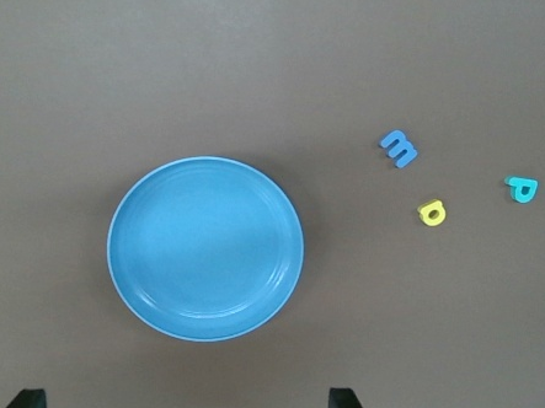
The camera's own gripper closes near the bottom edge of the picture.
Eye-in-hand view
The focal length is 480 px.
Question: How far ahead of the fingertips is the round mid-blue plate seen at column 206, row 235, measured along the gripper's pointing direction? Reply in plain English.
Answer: Only counting the approach direction, the round mid-blue plate seen at column 206, row 235 is forward of the fingertip plane by 333 mm.

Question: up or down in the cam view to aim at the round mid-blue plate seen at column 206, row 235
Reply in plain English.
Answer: Pointing the TCP at the round mid-blue plate seen at column 206, row 235 means moving it in the image up.

